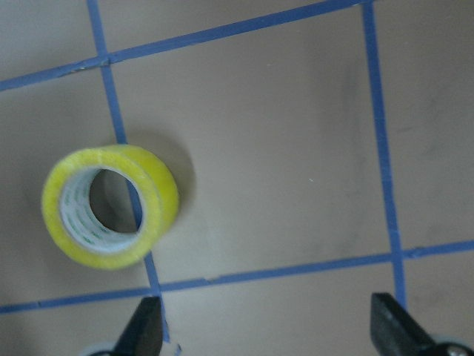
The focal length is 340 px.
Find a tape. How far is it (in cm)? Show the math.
Position in the image: (96, 246)
Edge pixels: (44, 217), (178, 198)
Size in the image = √((178 - 44)² + (217 - 198)²) = 135 px
Real size ≈ 11.9 cm
Distance from the camera = focal length · real size / size in the image = 340 · 11.9 / 135 = 30.0 cm
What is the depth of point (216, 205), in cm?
33.8
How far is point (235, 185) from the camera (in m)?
0.332
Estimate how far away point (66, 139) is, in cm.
34.3
